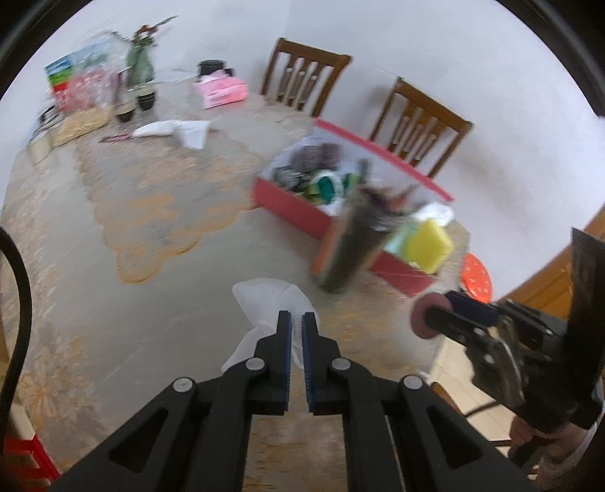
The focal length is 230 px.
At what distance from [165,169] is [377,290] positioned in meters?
0.382

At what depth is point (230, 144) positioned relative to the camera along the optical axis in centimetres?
40.3

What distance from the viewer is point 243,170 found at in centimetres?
36.3

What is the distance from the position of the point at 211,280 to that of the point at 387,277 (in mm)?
223

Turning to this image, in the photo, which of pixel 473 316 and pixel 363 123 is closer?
pixel 473 316

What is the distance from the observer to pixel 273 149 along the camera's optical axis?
0.418 meters

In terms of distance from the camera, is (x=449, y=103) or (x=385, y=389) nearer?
(x=385, y=389)

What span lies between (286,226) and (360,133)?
1108 millimetres

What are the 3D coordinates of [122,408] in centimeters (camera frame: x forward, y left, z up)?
(14.7, 16.9, -14.9)

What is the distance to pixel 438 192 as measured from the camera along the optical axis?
316mm

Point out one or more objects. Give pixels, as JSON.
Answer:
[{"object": "white mesh pouch", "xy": [272, 303]}, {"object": "lace-covered desk", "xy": [151, 212]}]

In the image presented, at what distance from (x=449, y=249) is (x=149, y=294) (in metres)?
0.351

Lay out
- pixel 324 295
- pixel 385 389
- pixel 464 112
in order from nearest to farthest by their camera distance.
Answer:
1. pixel 385 389
2. pixel 324 295
3. pixel 464 112

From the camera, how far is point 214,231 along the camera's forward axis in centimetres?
28.5

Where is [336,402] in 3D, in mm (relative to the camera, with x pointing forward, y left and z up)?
(65, -15, -48)

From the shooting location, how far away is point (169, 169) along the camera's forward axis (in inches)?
13.07

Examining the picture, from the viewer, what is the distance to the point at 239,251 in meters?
0.277

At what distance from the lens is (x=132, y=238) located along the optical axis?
0.823ft
